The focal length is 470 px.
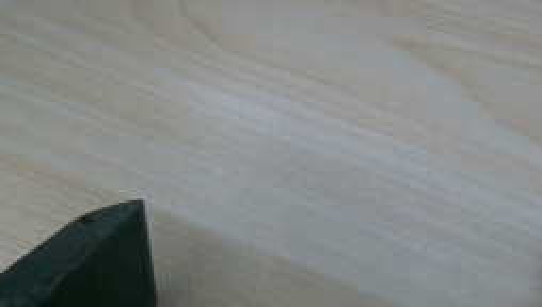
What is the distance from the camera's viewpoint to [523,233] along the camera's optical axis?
0.096 metres

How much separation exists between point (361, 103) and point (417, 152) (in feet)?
0.065

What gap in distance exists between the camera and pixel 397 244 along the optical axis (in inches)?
3.89

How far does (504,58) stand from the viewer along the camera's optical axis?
122 mm

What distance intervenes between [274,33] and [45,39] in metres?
0.065

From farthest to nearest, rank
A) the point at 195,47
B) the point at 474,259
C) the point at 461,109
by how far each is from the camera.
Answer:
the point at 195,47 > the point at 461,109 > the point at 474,259

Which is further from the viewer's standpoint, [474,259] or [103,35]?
[103,35]

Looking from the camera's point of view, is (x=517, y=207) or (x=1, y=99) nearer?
(x=517, y=207)

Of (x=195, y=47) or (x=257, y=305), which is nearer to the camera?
(x=257, y=305)

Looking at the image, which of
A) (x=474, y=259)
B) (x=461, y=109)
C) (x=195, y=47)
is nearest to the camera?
(x=474, y=259)

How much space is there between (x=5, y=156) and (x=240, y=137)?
0.058 metres

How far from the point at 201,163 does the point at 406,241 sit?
0.052 metres

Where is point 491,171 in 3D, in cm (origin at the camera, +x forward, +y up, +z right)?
(10.5, -0.4, 5.3)

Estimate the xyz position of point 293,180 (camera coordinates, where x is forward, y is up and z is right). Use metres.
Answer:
(0.111, -0.006, 0.006)

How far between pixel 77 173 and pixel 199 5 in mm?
61

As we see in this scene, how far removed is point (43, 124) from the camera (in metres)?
0.128

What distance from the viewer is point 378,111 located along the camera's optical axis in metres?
0.118

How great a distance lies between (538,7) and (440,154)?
61mm

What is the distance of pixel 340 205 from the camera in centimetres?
10.6

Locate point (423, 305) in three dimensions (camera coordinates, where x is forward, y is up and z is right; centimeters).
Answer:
(9.1, -3.2, 3.2)

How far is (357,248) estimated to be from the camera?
0.327ft

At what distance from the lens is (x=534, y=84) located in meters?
0.116

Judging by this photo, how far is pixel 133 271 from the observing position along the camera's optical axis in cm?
7.8
